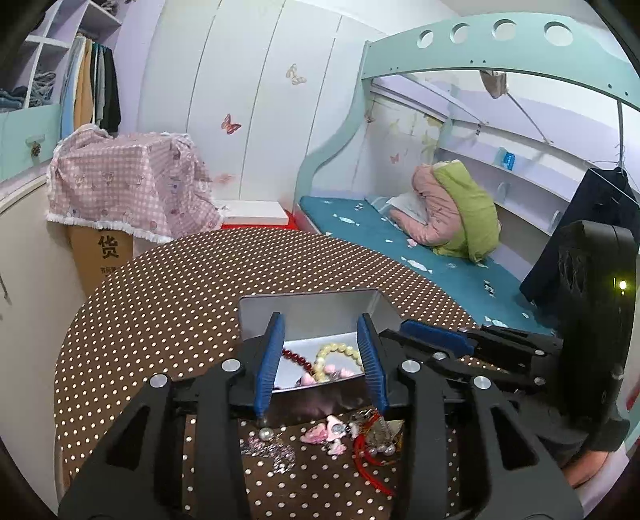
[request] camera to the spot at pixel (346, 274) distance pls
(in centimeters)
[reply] 39.1 cm or so.
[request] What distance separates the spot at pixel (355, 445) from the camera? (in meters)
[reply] That's 0.153 m.
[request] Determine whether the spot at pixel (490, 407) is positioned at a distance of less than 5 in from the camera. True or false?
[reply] true
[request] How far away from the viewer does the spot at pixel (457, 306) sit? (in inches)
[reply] Approximately 14.4 in.
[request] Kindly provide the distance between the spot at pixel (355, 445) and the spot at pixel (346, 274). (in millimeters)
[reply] Somewhere around 268 mm.
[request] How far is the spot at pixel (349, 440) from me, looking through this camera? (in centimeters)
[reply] It's roughly 16.1 cm from the lens.
